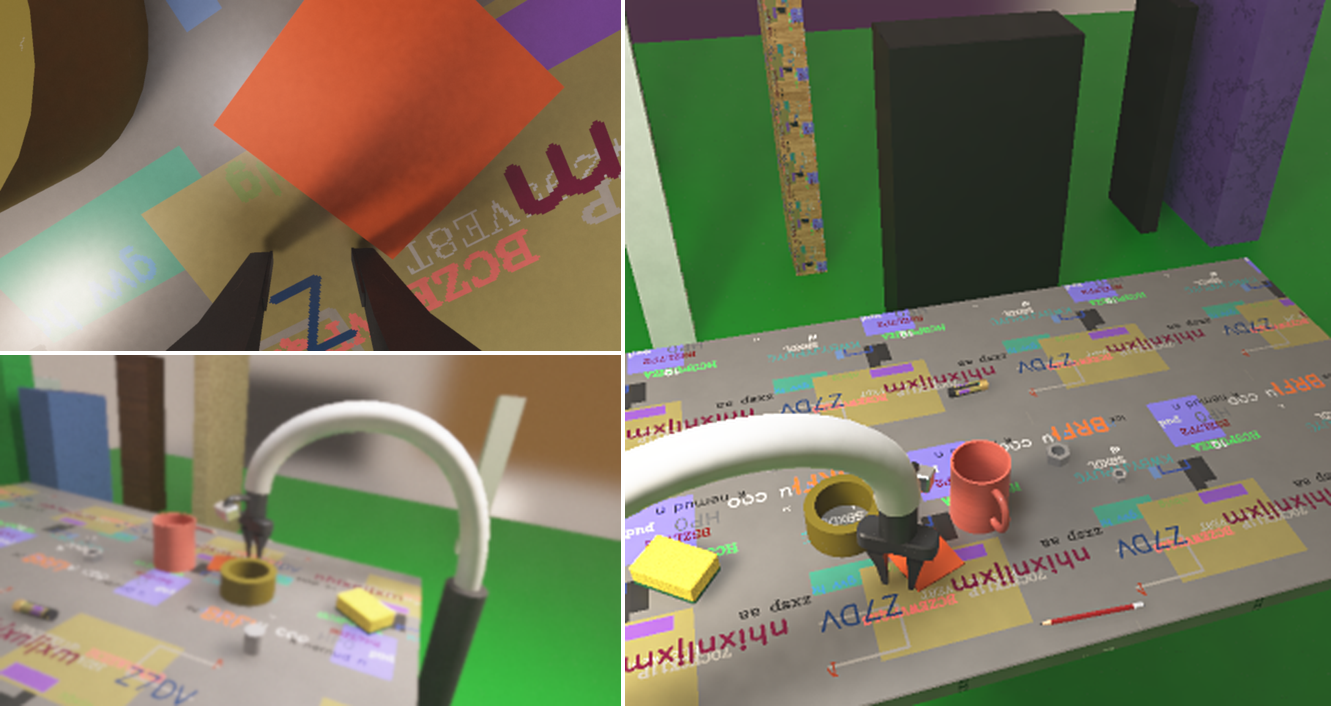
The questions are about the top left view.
### farther from camera: the spot at (x=158, y=276) or the tile at (x=386, y=108)?
The spot at (x=158, y=276)

### Where along the depth axis is the spot at (x=585, y=148), counting from the camera, in cm?
12.0 cm

### Checking: how far is the spot at (x=69, y=315) from my camera right now, in cm?
14.2 cm

### what is distance of the spot at (x=589, y=271) to the camera
(in cm)
13.3 cm

### How far is the spot at (x=297, y=190) beyond the spot at (x=42, y=140) as seen from the camera, in cm?
4.8 cm

### Measure how far the tile at (x=386, y=108) and the spot at (x=585, y=148) are from each other. (in cm)
6.5 cm

### camera to the spot at (x=5, y=136) distance pls
(in cm)
7.1 cm

### How far is the spot at (x=589, y=271) from the spot at (x=69, y=315), in cm?
18.8 cm

